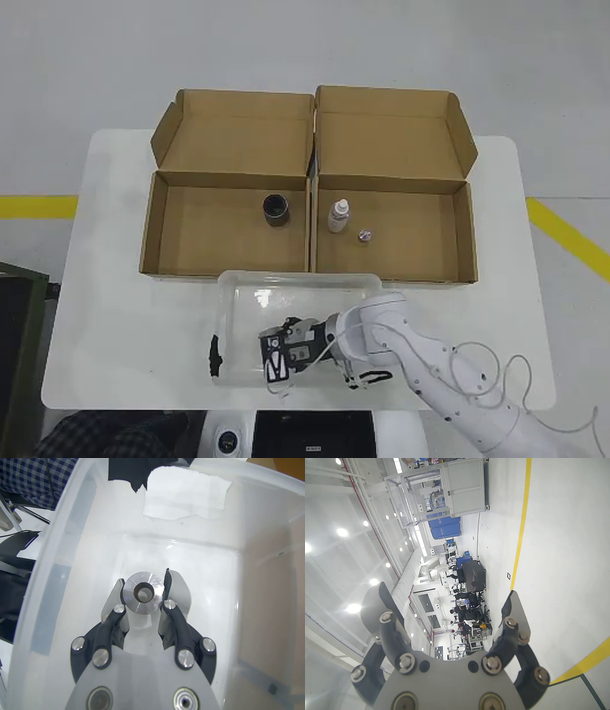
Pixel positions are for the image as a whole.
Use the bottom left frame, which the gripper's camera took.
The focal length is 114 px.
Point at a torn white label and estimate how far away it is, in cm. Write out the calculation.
Position in the image: (186, 495)
Edges: (147, 488), (224, 502)
Size in pixels = sqrt((224 - 147)^2 + (502 - 488)^2) = 78 px
True size ≈ 7.1 cm
Depth = focal length * true size / size in pixels = 114 * 7.1 / 78 = 10.4 cm
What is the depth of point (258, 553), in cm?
12.8
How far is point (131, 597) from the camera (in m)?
0.10
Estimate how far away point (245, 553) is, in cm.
14.8
